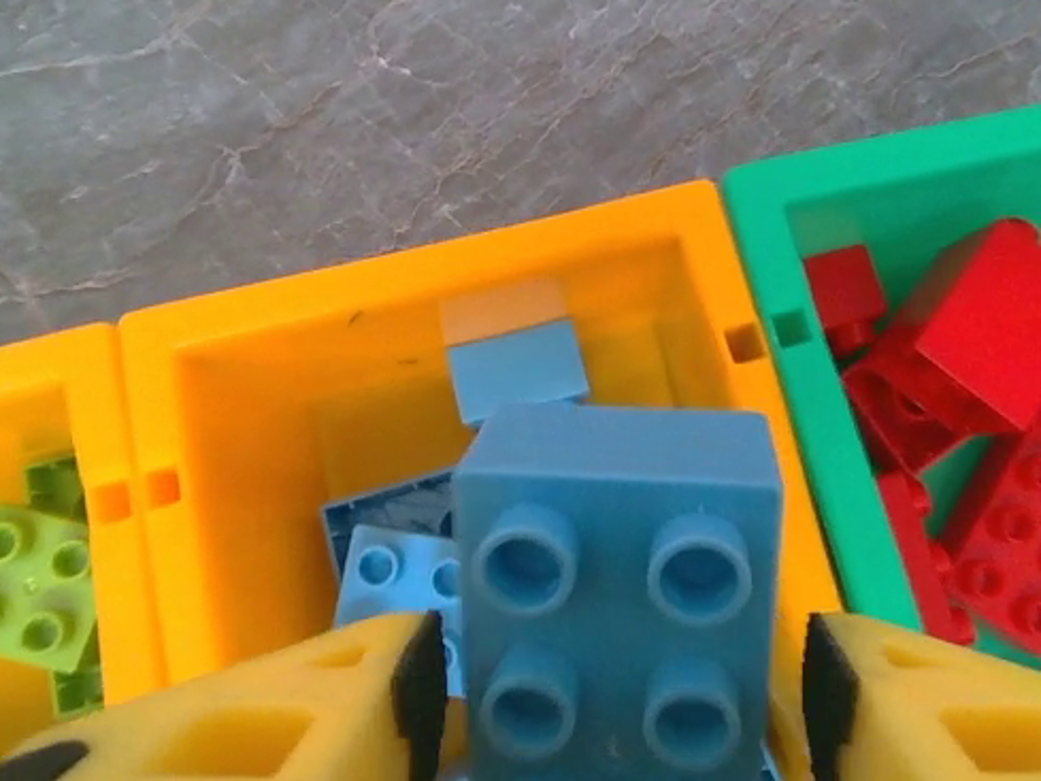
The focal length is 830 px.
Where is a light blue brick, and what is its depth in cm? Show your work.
Location: (618, 528)
Endpoints: (465, 630), (769, 630)
Size in the image = 769 − 465 = 304 px
Physical size ≈ 3.0 cm
Distance from the camera = focal length × physical size ÷ size in the image = 830 × 3.0 ÷ 304 = 8.2 cm
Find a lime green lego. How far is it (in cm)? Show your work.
Location: (22, 603)
Endpoints: (10, 658), (45, 515)
Size in the image = √((45 − 10)² + (658 − 515)²) = 147 px
Physical size ≈ 3.1 cm
Distance from the camera = focal length × physical size ÷ size in the image = 830 × 3.1 ÷ 147 = 17.5 cm
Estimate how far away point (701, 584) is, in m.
0.082
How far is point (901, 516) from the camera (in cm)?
19.7
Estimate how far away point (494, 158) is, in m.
0.250
